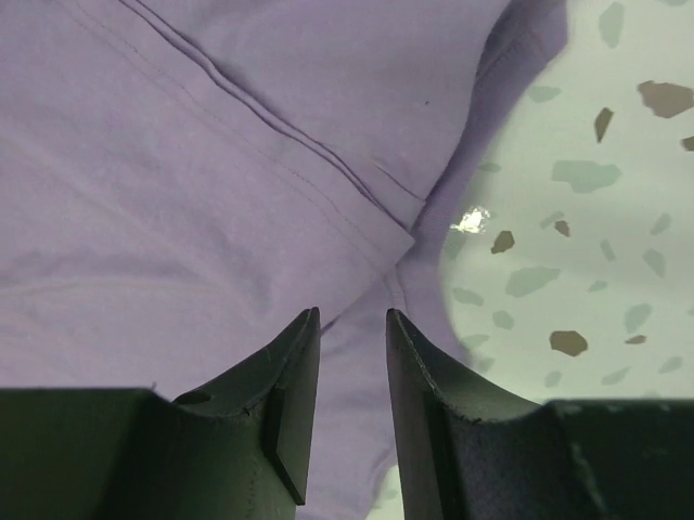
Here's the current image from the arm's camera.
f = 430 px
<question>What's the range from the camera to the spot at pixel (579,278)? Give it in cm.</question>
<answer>19.6 centimetres</answer>
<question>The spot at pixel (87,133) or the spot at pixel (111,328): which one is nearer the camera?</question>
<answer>The spot at pixel (87,133)</answer>
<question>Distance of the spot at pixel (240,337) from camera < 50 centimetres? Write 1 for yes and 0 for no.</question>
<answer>1</answer>
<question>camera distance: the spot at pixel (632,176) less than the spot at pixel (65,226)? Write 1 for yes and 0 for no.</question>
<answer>1</answer>
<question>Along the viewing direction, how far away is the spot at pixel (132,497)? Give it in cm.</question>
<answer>3.3 centimetres</answer>
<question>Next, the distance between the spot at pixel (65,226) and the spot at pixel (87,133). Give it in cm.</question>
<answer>6.2 centimetres</answer>
